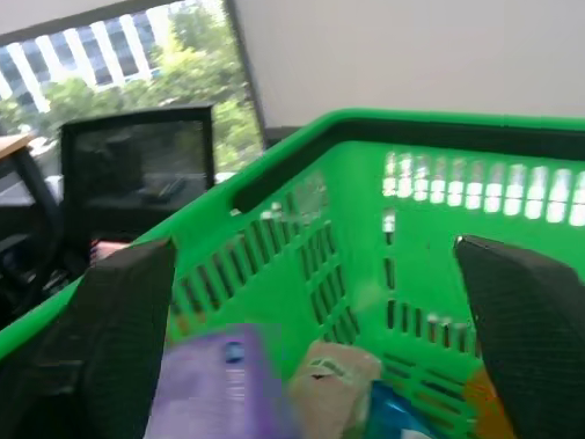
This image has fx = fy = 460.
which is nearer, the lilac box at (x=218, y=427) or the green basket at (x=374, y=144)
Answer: The closer one is the lilac box.
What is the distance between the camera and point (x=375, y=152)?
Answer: That's 0.340 m.
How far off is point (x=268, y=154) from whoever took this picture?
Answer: Roughly 0.306 m from the viewpoint.
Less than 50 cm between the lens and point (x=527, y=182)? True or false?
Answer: true
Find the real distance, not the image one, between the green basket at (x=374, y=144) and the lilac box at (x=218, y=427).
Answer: I'd say 0.228 m.
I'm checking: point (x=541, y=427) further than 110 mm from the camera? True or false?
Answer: false
